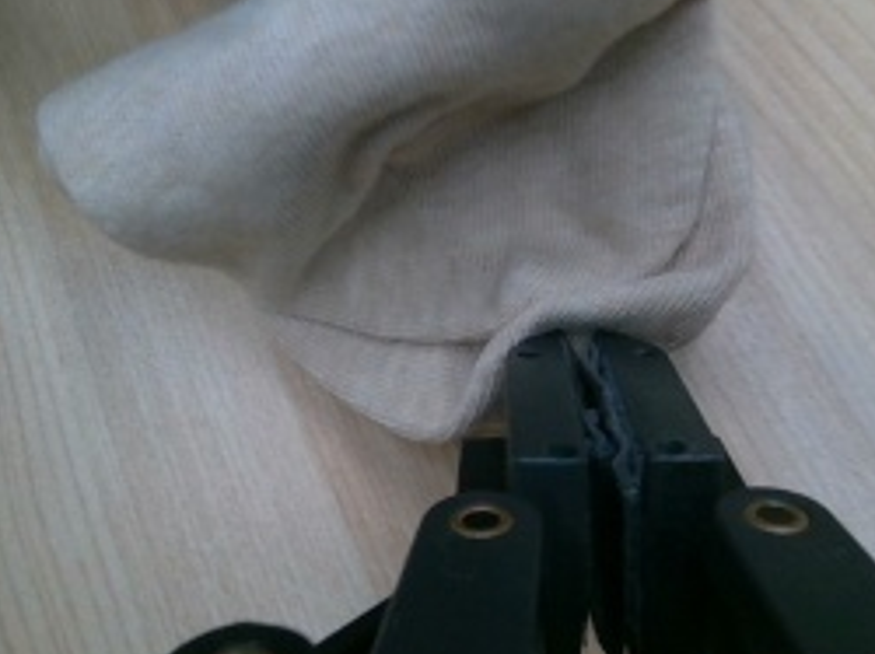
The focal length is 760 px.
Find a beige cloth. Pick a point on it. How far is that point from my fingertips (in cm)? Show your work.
Where the fingertips would meet: pixel (573, 386), depth ≈ 11.2 cm
Beige cloth: pixel (456, 54), depth ≈ 8.3 cm
Forward = object depth − fingertip depth = 8.3 − 11.2 = -2.9 cm
Right of the fingertips ≈ -1.5 cm
Down from the fingertips ≈ -3.8 cm
Straight-line distance = √(forward² + right² + down²) = √((-2.9)² + (-1.5)² + (-3.8)²) = 5.0 cm
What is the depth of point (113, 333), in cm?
12.3
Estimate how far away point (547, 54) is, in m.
0.078
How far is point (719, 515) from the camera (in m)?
0.065
